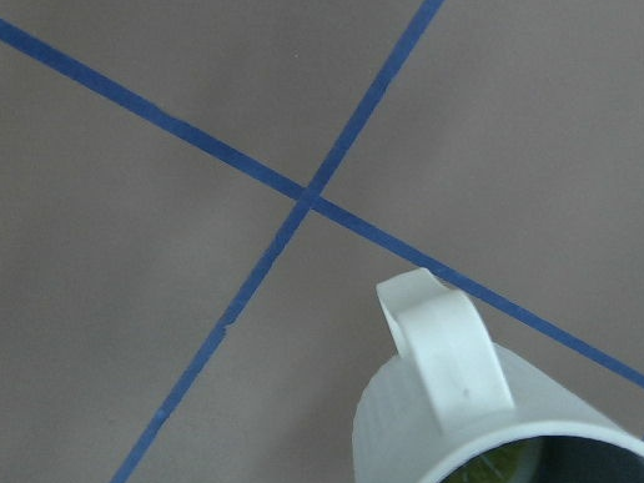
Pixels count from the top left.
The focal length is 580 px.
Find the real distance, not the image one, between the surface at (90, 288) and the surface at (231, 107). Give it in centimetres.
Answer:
Roughly 13.8 centimetres
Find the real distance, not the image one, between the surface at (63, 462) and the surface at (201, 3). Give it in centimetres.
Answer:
Roughly 31.3 centimetres
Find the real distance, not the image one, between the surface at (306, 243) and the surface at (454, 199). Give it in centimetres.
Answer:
Roughly 10.0 centimetres
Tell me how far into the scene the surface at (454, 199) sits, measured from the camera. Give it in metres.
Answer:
Roughly 0.373 metres
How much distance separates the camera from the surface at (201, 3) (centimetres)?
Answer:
Roughly 29.7 centimetres
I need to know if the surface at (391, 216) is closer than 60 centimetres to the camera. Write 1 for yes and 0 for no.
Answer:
1
